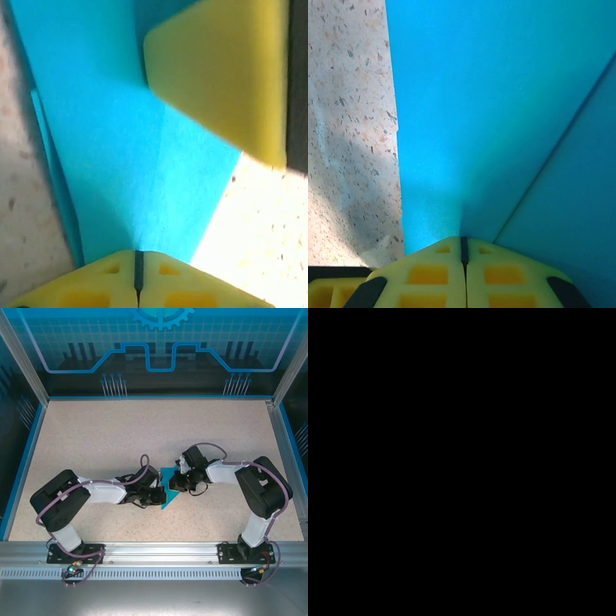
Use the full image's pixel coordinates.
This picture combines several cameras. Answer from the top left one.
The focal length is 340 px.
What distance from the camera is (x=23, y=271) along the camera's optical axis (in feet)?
0.252

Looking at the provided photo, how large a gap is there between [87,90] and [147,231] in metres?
0.043

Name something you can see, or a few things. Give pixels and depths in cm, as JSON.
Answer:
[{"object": "paper", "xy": [117, 144], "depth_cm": 8.4}]

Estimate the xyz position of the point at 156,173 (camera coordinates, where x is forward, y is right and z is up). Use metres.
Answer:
(0.094, 0.001, -0.005)

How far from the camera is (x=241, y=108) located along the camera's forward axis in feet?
0.205

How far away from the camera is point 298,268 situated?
6.30 inches

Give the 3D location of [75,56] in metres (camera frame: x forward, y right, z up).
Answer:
(0.072, -0.017, 0.021)

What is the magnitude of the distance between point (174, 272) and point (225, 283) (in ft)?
0.038

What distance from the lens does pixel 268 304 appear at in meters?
0.066

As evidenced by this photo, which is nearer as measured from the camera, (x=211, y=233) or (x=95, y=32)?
(x=95, y=32)

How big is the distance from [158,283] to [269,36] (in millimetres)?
52

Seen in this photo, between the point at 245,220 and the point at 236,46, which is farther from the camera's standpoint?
the point at 245,220

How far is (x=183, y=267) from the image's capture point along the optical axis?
0.263 ft

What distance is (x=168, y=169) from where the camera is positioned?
0.096m

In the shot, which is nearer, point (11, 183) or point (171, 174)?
point (11, 183)

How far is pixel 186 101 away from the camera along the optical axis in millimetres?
75

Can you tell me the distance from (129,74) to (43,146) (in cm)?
2.6

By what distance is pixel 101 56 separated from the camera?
7.6cm
